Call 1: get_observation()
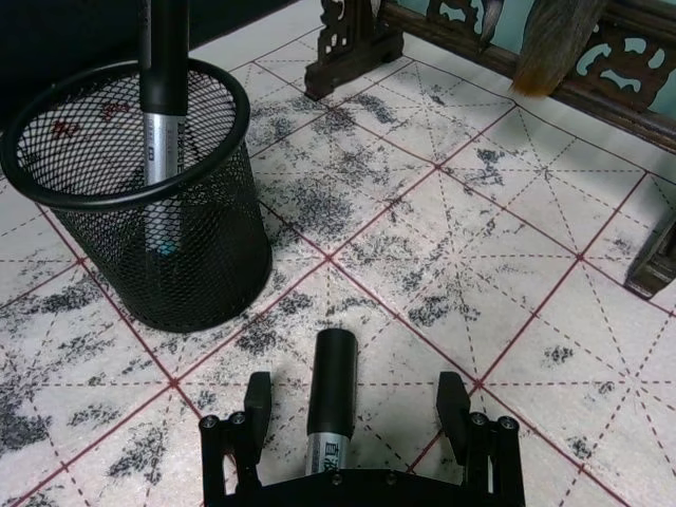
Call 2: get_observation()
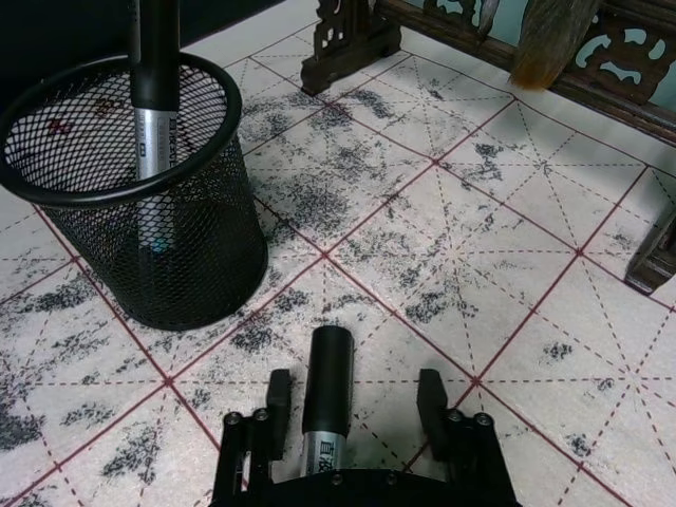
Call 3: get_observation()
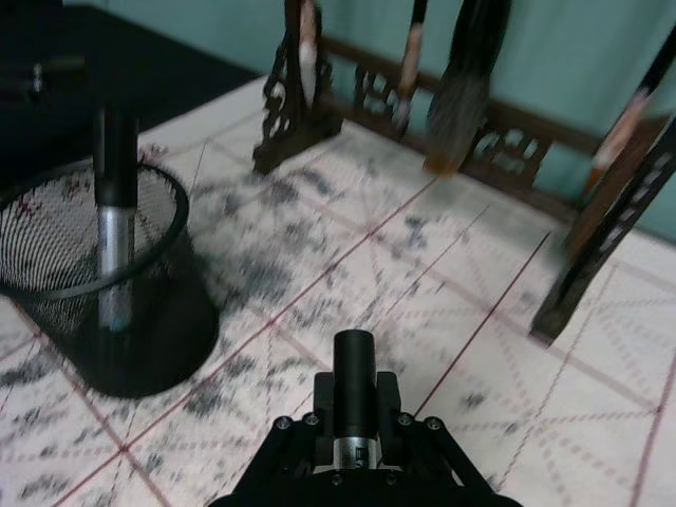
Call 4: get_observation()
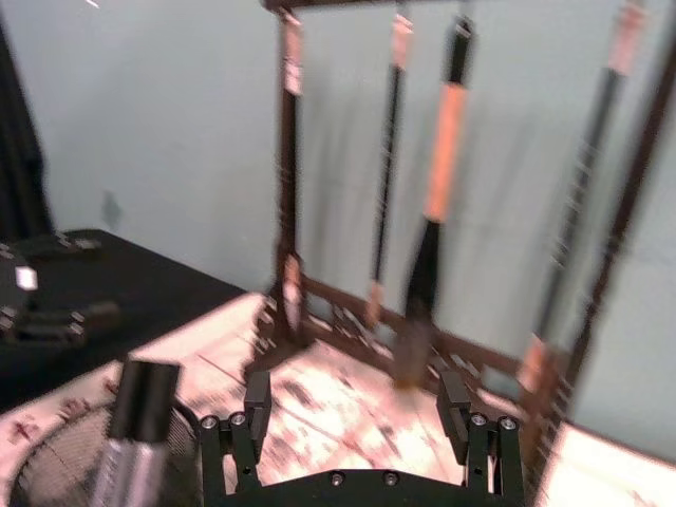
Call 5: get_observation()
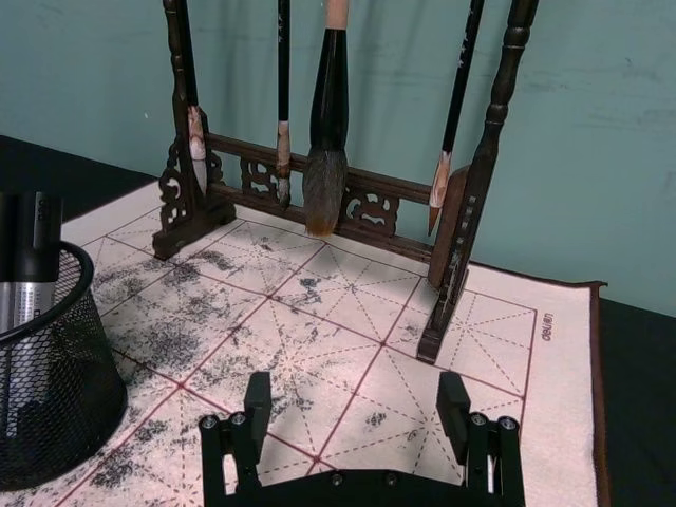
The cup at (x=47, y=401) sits 19.1 centimetres from the camera.
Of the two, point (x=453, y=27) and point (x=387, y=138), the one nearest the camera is point (x=453, y=27).
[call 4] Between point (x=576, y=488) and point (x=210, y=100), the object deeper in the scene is point (x=210, y=100).
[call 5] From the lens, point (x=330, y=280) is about 36.4 centimetres away.
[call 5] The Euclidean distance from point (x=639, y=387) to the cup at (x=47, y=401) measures 34.9 centimetres.
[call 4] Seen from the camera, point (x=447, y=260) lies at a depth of 40.9 centimetres.
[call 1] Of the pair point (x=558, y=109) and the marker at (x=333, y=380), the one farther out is point (x=558, y=109).
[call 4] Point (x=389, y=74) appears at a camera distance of 38.7 centimetres.
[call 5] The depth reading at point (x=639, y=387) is 27.6 centimetres.
